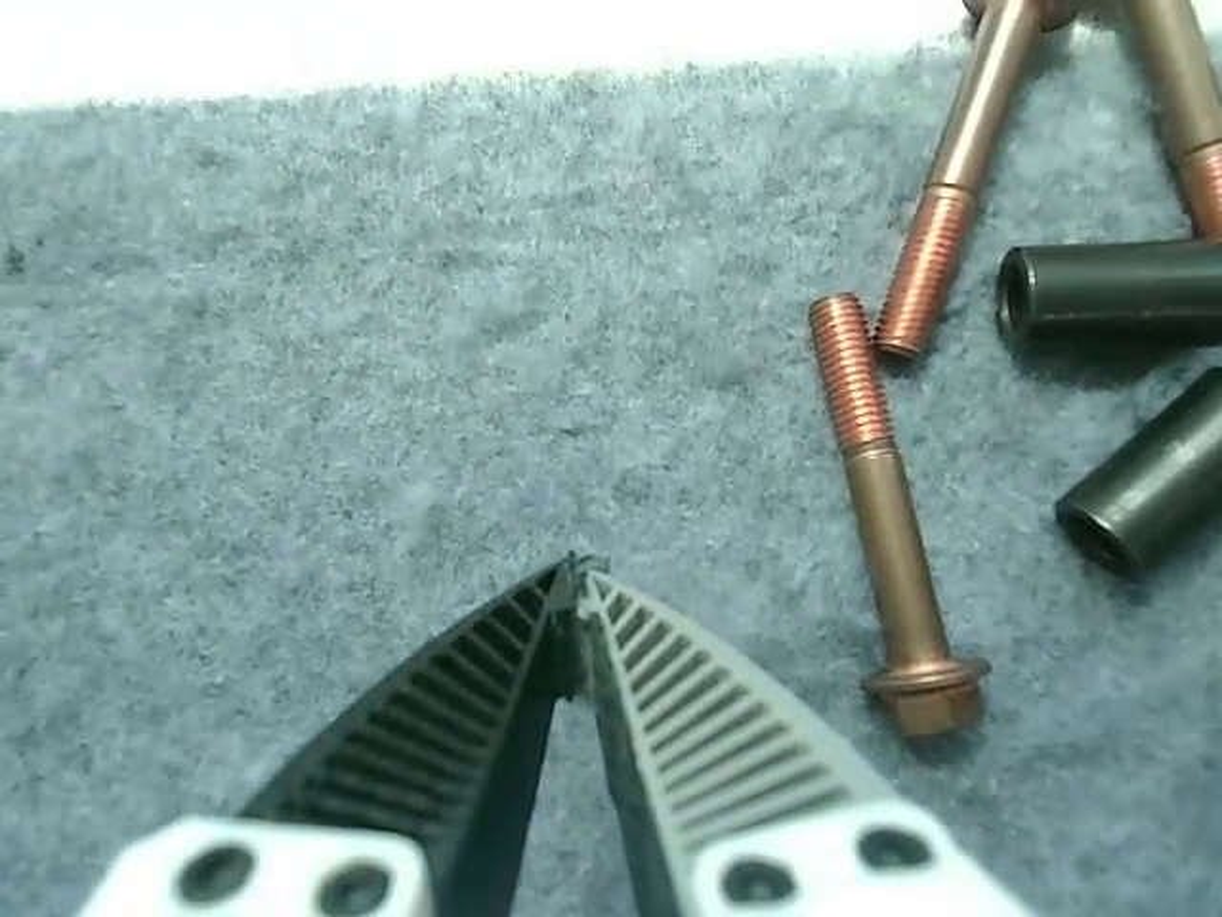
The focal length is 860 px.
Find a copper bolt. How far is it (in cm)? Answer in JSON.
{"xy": [927, 686], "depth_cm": 13.4}
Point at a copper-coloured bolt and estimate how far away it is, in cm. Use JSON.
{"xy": [927, 277], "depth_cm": 14.9}
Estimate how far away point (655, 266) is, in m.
0.16
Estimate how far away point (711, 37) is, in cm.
16.6
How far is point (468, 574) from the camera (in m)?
0.16
